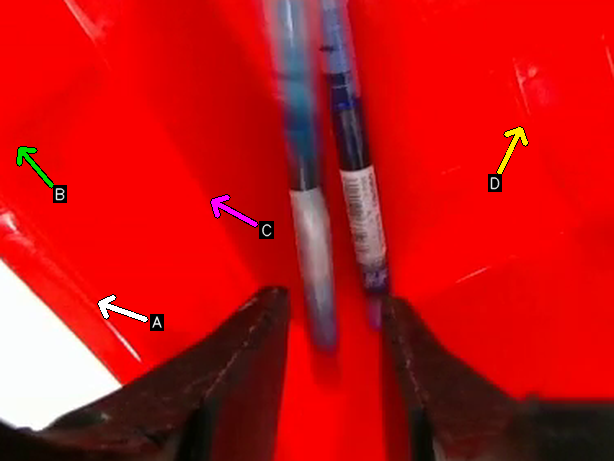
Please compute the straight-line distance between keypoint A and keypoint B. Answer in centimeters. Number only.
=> 3.1
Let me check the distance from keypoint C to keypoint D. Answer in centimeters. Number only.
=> 9.3
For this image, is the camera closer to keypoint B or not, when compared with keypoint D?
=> yes
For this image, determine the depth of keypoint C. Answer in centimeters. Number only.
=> 18.8
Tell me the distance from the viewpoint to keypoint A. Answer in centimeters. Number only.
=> 12.3
